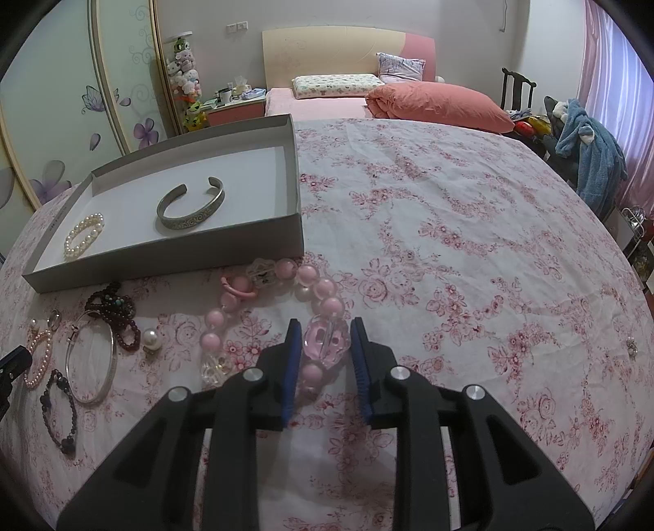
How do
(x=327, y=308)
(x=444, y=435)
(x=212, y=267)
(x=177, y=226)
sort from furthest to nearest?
(x=177, y=226) → (x=212, y=267) → (x=327, y=308) → (x=444, y=435)

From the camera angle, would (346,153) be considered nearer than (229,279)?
No

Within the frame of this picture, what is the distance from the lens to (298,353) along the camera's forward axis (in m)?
0.099

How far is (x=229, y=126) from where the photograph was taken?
0.856 feet

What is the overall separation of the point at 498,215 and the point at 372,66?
2.150 metres

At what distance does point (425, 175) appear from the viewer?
0.228 m

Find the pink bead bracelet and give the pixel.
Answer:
(327, 292)

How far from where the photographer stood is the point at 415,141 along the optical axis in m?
0.287

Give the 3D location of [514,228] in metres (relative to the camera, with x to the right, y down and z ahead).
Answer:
(0.174, -0.035, 0.182)

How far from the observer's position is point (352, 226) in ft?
0.592

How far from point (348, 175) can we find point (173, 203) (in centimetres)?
17.5

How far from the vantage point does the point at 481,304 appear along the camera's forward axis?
13.6 cm

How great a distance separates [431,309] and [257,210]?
14.8 cm

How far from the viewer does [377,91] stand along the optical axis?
1083 mm

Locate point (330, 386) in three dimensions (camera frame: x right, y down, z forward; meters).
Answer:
(0.002, 0.057, 0.111)

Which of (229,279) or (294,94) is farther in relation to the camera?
(294,94)

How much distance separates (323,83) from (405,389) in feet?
6.139

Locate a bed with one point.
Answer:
(368, 94)

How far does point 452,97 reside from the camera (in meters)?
0.882
